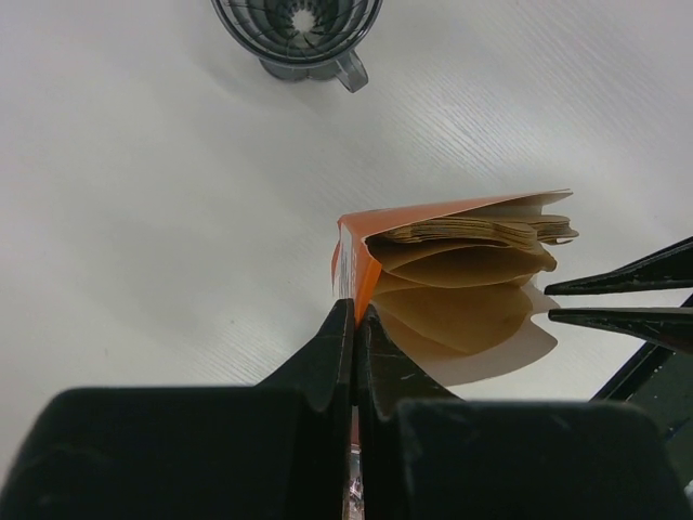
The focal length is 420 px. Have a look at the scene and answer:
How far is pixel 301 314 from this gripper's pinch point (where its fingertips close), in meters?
0.23

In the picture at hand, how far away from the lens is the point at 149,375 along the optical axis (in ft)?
1.22

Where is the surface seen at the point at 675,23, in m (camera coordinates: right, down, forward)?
(0.263, -0.193, 0.341)

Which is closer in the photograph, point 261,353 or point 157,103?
point 157,103

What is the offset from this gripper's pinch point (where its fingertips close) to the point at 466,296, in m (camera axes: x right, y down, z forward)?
(0.048, -0.004, 0.032)

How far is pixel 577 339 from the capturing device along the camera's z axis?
1.285 feet

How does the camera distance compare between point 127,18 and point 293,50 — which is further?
point 127,18

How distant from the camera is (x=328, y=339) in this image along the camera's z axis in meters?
0.11

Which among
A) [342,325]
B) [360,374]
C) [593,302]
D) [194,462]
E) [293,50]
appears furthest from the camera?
[593,302]

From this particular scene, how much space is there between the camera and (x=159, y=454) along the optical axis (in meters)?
0.03

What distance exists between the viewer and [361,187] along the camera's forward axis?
0.35 m

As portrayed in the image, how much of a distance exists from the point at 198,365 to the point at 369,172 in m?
0.22

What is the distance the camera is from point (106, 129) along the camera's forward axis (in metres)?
0.33

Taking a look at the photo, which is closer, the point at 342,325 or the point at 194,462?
the point at 194,462

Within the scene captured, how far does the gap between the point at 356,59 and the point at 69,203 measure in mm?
254

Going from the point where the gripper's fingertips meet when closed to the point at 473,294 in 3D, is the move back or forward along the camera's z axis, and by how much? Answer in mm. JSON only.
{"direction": "forward", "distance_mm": 34}

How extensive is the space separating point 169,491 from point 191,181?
0.34 metres

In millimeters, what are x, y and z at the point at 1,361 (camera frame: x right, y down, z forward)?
(-301, 86, 359)

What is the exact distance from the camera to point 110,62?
1.047 feet

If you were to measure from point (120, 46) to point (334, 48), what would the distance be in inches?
6.95

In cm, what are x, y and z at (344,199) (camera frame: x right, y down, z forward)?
(-0.6, -5.0, 35.2)

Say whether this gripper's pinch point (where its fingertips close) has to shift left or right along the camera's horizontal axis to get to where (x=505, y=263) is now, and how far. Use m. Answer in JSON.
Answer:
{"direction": "right", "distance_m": 0.064}

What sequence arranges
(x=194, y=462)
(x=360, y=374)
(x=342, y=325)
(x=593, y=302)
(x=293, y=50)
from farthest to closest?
(x=593, y=302) → (x=293, y=50) → (x=342, y=325) → (x=360, y=374) → (x=194, y=462)

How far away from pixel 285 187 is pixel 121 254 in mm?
146

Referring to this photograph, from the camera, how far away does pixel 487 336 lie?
17.9cm

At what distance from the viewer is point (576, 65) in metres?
0.34

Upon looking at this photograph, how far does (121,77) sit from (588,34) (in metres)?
0.37
